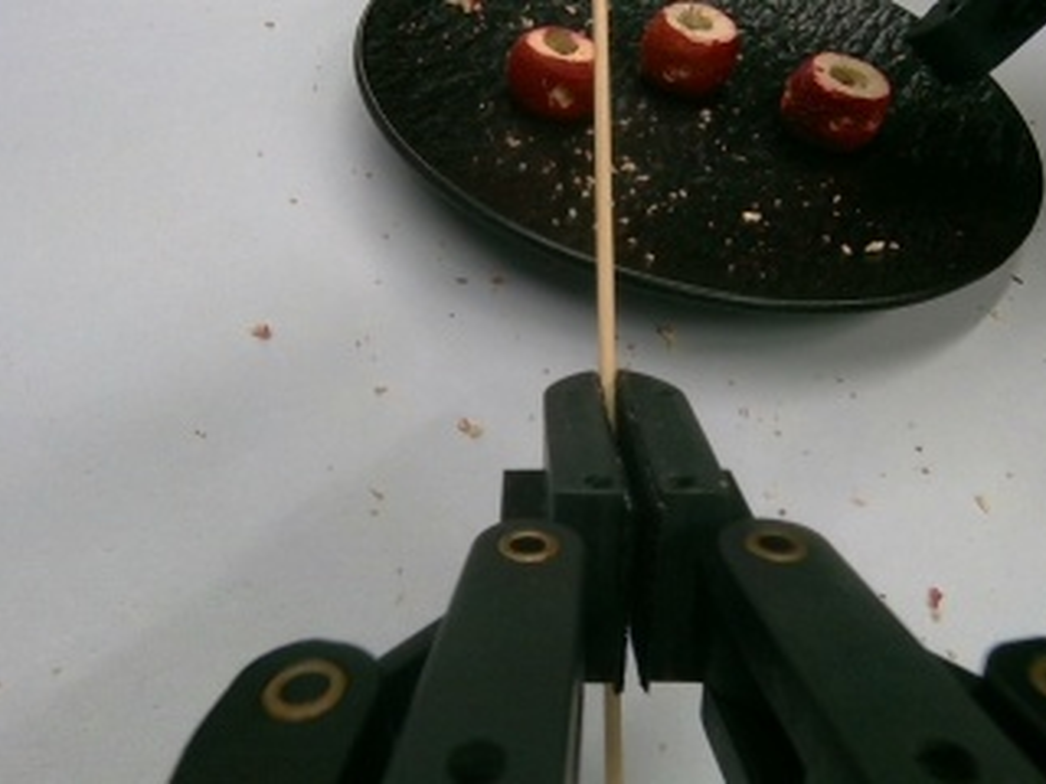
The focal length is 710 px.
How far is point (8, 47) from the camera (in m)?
0.221
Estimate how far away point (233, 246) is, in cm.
18.0
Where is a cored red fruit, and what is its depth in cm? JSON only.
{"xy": [838, 93], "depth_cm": 20.7}
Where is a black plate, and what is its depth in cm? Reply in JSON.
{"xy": [776, 223], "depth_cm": 19.4}
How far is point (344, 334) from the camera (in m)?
0.167
